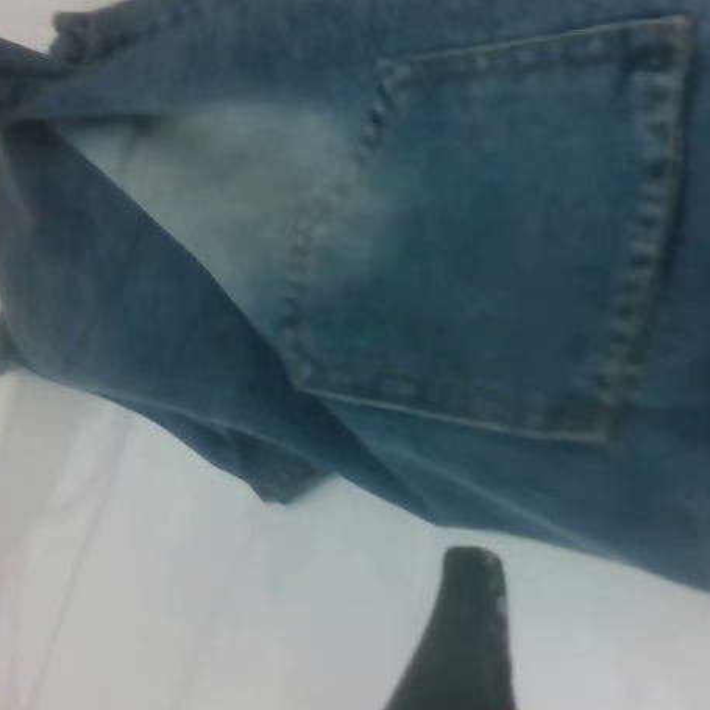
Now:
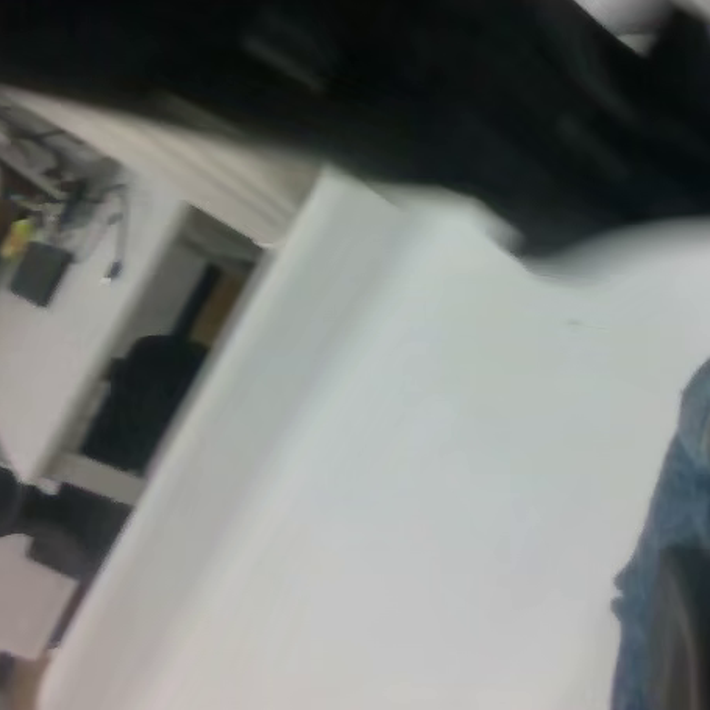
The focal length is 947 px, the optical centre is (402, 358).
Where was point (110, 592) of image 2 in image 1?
out of view
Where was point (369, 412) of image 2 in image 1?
out of view
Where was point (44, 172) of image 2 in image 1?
out of view
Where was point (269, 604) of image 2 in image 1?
out of view
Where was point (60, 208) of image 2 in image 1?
out of view
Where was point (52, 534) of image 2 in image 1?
out of view
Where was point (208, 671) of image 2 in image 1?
out of view
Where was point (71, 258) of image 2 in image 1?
out of view
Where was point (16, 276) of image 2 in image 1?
out of view
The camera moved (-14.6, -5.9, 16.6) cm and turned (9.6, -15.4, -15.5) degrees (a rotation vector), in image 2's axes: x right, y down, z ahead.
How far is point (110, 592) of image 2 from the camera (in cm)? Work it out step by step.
In image 1: out of view, so can't triangulate
Depth by eye ≈ 76.4 cm
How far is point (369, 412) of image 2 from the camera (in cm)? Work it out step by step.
In image 1: out of view, so can't triangulate
Depth by eye ≈ 57.7 cm
